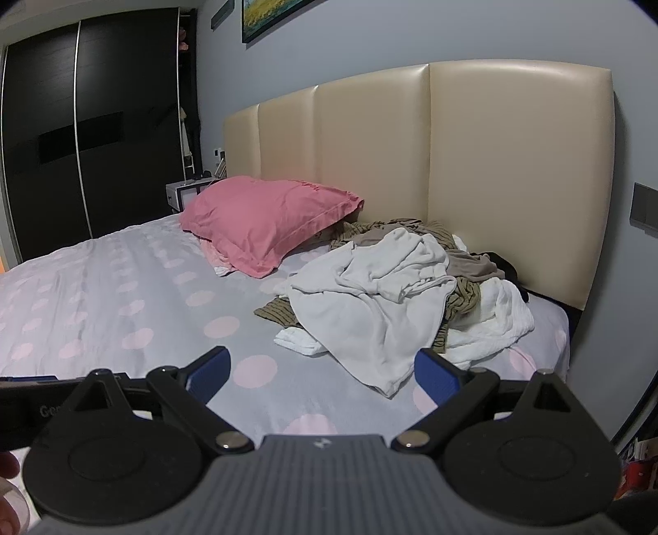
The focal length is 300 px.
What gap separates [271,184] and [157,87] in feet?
6.731

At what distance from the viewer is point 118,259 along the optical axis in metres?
0.957

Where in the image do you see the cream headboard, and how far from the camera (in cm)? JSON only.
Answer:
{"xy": [494, 164], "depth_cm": 58.9}

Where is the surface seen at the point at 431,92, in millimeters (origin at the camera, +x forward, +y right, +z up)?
(648, 275, 468)

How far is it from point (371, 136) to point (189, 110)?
222.8 cm

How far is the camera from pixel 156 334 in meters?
0.530

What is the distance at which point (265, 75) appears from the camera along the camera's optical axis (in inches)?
53.91

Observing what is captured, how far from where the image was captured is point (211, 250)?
93.6cm

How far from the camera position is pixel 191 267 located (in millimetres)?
845

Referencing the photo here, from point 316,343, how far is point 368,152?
642 millimetres

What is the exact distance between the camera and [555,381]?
68mm

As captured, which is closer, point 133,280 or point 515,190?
point 515,190

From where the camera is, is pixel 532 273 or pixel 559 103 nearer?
pixel 559 103

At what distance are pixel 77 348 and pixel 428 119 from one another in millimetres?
986

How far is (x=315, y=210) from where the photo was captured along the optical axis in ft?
2.963

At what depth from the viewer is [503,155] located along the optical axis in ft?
1.847

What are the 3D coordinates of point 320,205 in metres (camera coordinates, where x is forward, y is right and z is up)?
(0.915, -0.009, 0.210)

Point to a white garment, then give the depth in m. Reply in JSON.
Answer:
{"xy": [370, 320], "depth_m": 0.467}

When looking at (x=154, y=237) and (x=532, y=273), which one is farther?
(x=154, y=237)

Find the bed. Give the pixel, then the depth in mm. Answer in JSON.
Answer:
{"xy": [123, 288], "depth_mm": 730}
